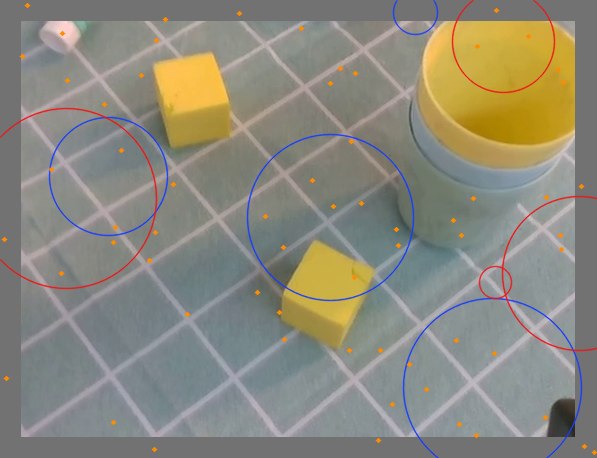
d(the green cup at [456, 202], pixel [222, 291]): 5.3 inches
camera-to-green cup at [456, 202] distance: 14.2 inches
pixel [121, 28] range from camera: 18.9 inches
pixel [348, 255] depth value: 16.3 inches
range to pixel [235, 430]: 14.5 inches
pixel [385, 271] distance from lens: 16.2 inches
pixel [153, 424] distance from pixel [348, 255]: 5.4 inches
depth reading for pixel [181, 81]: 16.5 inches
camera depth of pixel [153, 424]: 14.5 inches
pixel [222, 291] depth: 15.8 inches
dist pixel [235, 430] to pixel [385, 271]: 4.7 inches
